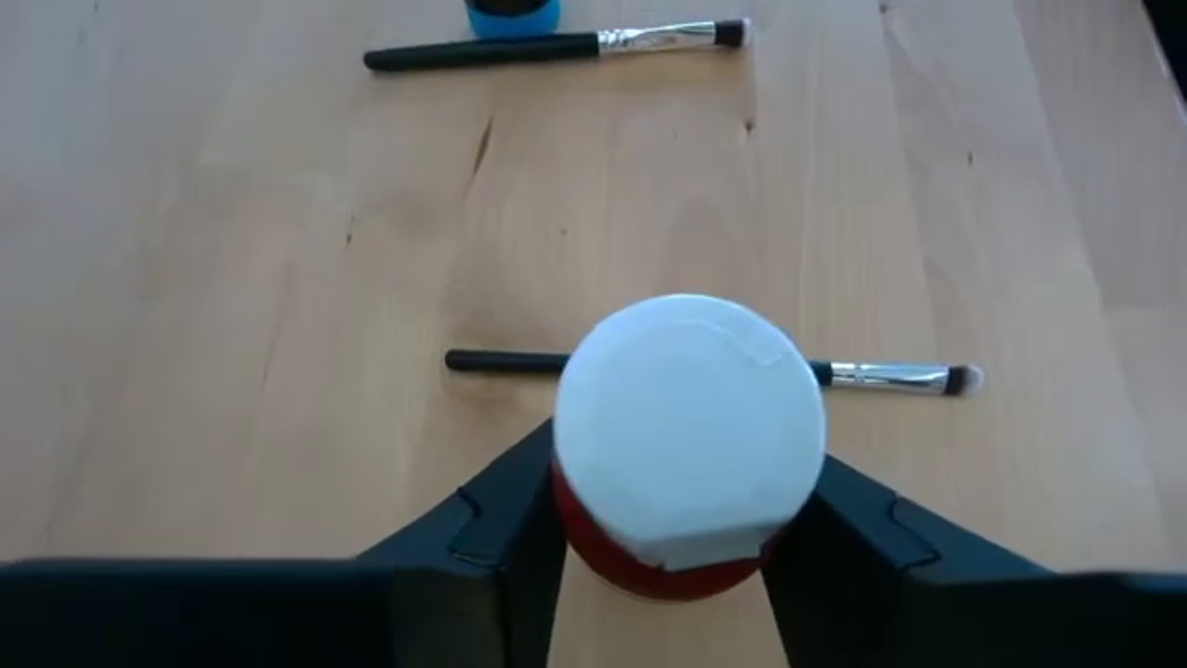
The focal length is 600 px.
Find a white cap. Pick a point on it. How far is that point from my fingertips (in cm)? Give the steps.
Where the fingertips would meet: at (654, 445), depth ≈ 11.0 cm
White cap: at (690, 407), depth ≈ 5.8 cm
Ahead = object depth − fingertip depth = 5.8 − 11.0 = -5.2 cm
Right of the fingertips ≈ -0.1 cm
Down from the fingertips ≈ -1.3 cm
Straight-line distance = √(ahead² + right² + down²) = √((-5.2)² + (-0.1)² + (-1.3)²) = 5.4 cm
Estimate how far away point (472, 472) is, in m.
0.157
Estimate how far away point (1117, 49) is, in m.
0.205
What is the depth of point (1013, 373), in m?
0.162
